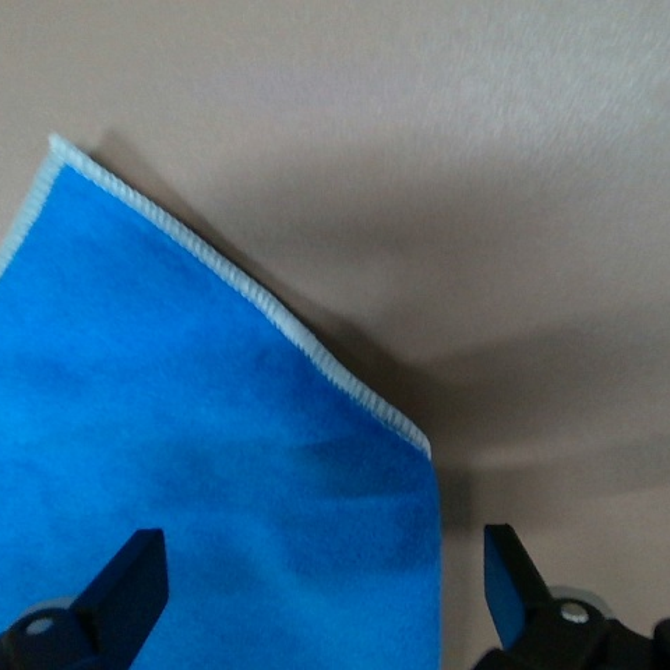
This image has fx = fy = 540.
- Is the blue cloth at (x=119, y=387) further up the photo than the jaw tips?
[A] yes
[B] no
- A
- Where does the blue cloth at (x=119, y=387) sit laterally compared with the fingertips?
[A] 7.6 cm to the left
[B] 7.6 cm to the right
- A
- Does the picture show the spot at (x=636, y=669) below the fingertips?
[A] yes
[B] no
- A
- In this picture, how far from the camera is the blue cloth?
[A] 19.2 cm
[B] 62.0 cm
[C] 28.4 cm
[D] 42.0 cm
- A
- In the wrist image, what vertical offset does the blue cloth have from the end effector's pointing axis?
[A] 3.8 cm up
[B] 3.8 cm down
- A
